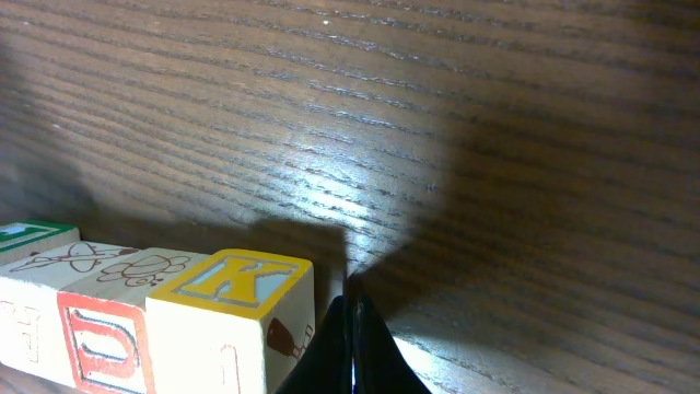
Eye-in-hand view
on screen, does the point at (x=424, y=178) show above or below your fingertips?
above
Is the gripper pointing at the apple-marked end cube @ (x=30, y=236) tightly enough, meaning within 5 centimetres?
no
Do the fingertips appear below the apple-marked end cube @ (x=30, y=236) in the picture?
yes
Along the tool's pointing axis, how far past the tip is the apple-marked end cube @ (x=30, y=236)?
around 2.5 centimetres
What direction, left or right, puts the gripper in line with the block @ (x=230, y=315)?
left
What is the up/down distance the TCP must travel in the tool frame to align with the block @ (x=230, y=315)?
1.8 centimetres up
